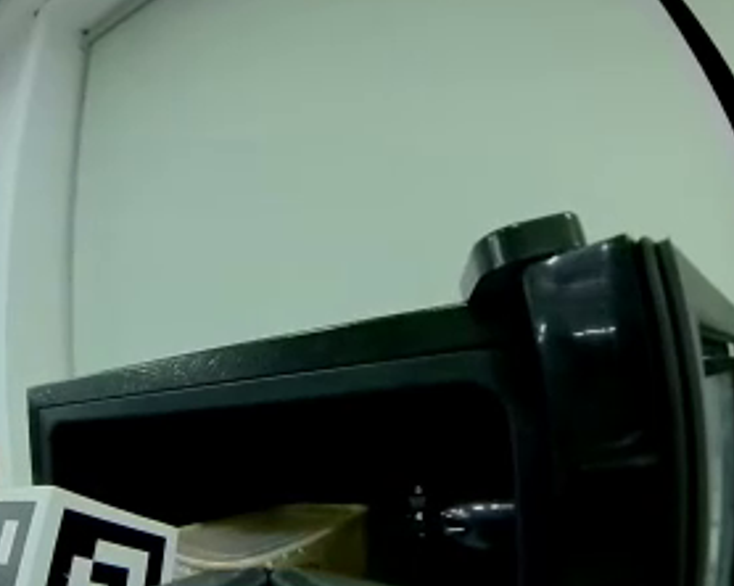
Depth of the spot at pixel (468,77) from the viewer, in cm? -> Roughly 87.2cm
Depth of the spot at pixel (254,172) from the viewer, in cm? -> Roughly 95.3cm
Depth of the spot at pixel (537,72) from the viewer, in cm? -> Roughly 83.9cm
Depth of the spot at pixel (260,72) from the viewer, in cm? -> Roughly 102.7cm
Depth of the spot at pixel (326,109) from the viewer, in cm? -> Roughly 94.1cm
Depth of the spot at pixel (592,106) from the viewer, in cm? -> Roughly 79.4cm
